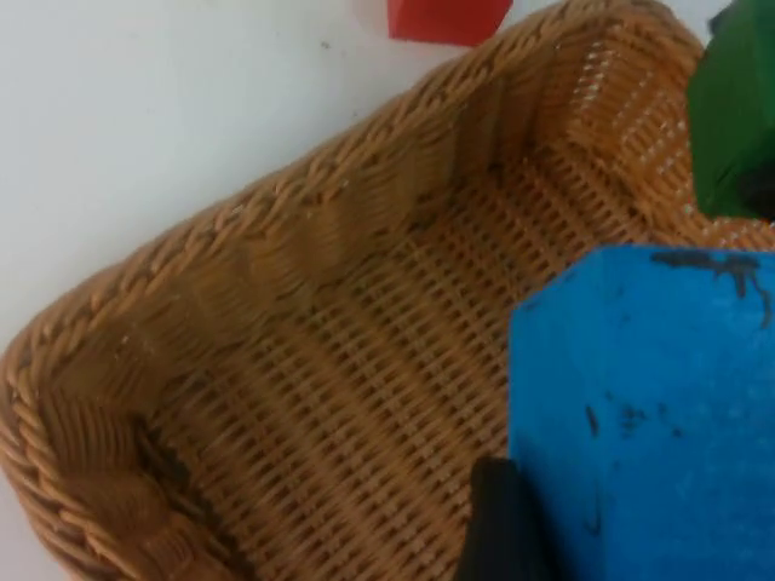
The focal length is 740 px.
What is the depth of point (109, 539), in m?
0.205
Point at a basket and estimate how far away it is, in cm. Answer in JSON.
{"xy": [268, 398], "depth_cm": 27.8}
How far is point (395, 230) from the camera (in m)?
0.301
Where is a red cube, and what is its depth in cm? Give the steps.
Position in the image: (466, 23)
Edges: (389, 22), (501, 22)
Size in pixels = 501 − 389 = 112 px
Physical size ≈ 5.1 cm
Depth = focal length × physical size / size in pixels = 740 × 5.1 / 112 = 33.7 cm
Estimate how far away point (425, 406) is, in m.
0.292
